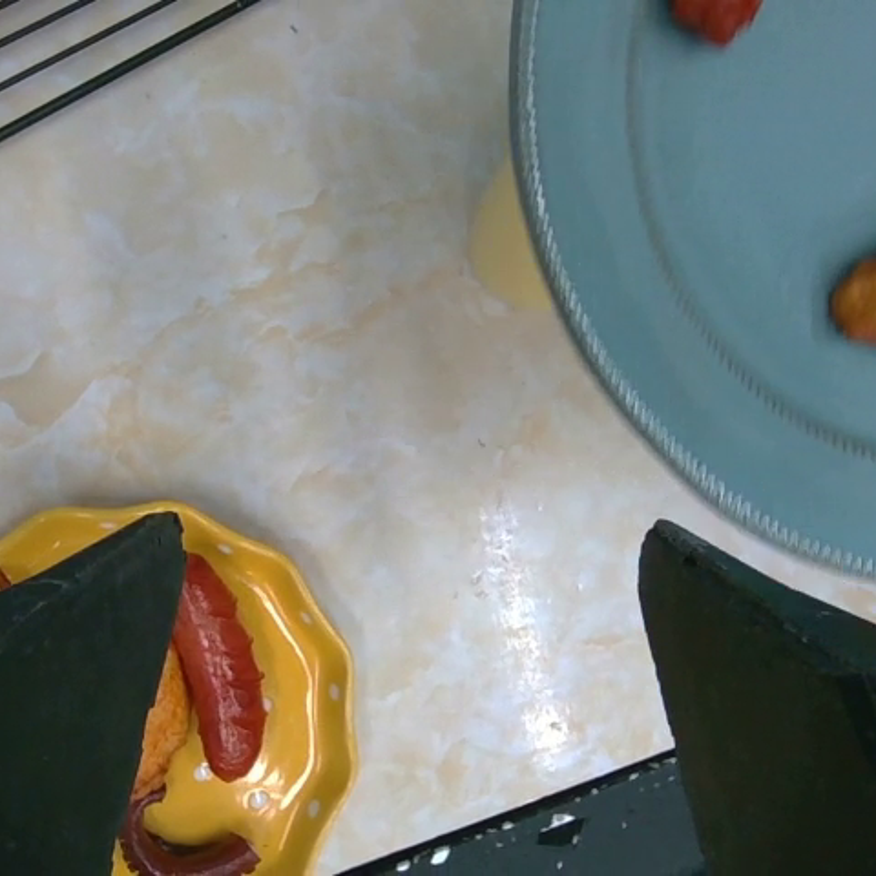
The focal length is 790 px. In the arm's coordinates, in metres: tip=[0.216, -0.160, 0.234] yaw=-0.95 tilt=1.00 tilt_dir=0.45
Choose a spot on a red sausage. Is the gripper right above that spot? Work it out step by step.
Red sausage: at (216, 656)
Spot straight below the gripper: (276, 532)
Error right in the picture ≈ -0.028 m
Error up in the picture ≈ -0.049 m
Picture right, in the arm's axes = (cos(yaw), sin(yaw)) = (cos(-0.95), sin(-0.95)) = (0.582, -0.813)
Picture up, in the arm's axes = (-sin(yaw), cos(yaw)) = (0.813, 0.582)
Move = error right × picture right + error up × picture up = -0.028 × (0.582, -0.813) + (-0.049) × (0.813, 0.582) = (-0.056, -0.006) m
Target = tip + move = (0.216, -0.160) + (-0.056, -0.006) = (0.160, -0.166) m
Distance to move = √((-0.056)² + (-0.006)²) = 0.056 m
Lined up (within 0.02 m)? 0.056 ≥ 0.02, so no
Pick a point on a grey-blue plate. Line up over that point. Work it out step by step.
Grey-blue plate: at (736, 165)
Spot straight below the gripper: (276, 532)
Error right in the picture ≈ 0.075 m
Error up in the picture ≈ 0.082 m
Picture right, in the arm's axes = (cos(yaw), sin(yaw)) = (cos(-0.95), sin(-0.95)) = (0.582, -0.813)
Picture up, in the arm's axes = (-sin(yaw), cos(yaw)) = (0.813, 0.582)
Move = error right × picture right + error up × picture up = 0.075 × (0.582, -0.813) + 0.082 × (0.813, 0.582) = (0.110, -0.013) m
Target = tip + move = (0.216, -0.160) + (0.110, -0.013) = (0.326, -0.173) m
Distance to move = √(0.110² + (-0.013)²) = 0.111 m
Lined up already (within 0.02 m)? 0.111 ≥ 0.02, so no
